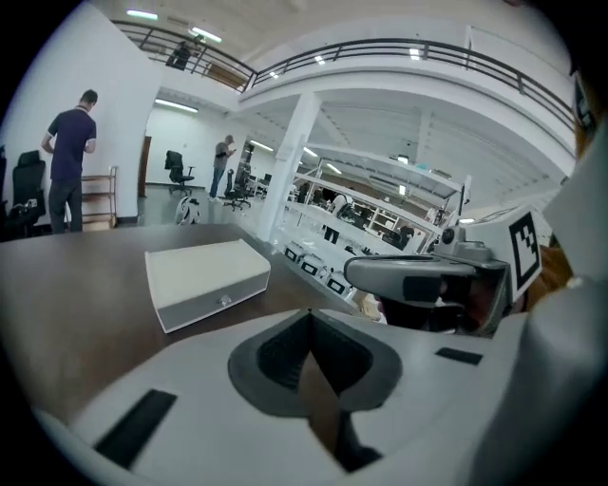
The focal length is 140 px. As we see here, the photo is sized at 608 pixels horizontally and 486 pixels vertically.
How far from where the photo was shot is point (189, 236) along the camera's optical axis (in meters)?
0.466

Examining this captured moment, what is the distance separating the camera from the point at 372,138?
9.068 ft

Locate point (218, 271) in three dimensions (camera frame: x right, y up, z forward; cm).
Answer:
(-18.5, -6.4, 27.0)

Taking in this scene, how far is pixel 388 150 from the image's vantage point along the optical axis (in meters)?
3.006

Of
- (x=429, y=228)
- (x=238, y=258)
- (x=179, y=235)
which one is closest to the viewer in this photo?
(x=238, y=258)

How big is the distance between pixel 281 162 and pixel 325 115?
72.94 inches

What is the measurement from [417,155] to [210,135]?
5.889 meters

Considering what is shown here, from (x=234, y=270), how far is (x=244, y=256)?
0.059 metres

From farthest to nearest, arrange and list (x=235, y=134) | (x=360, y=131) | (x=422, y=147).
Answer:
(x=235, y=134) > (x=360, y=131) > (x=422, y=147)

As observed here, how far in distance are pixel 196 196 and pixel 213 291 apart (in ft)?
15.526

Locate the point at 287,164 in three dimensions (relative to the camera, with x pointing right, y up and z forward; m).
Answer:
(-0.269, 1.095, 1.906)

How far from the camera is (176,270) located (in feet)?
0.723

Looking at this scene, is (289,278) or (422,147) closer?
(289,278)

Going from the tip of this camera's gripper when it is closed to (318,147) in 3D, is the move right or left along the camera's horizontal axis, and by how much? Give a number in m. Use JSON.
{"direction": "right", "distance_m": 0.154}

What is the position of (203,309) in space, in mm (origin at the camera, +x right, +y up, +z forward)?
(-195, -133, 223)

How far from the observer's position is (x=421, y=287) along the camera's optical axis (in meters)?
0.102

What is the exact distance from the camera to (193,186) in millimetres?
4054

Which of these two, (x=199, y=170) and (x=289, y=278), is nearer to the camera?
(x=289, y=278)

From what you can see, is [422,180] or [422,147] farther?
[422,147]

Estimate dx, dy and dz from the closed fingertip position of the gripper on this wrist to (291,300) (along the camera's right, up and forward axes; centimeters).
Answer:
(-4.9, -11.2, 26.5)

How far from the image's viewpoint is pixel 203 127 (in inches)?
130.24

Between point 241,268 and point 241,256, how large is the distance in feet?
0.146

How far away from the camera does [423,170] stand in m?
1.003

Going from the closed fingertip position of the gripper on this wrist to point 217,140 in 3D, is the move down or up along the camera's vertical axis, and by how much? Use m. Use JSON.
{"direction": "up", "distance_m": 3.519}

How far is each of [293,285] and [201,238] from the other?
0.401 meters

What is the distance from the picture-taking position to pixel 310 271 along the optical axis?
2.100 metres

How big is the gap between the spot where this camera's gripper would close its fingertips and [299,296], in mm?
311
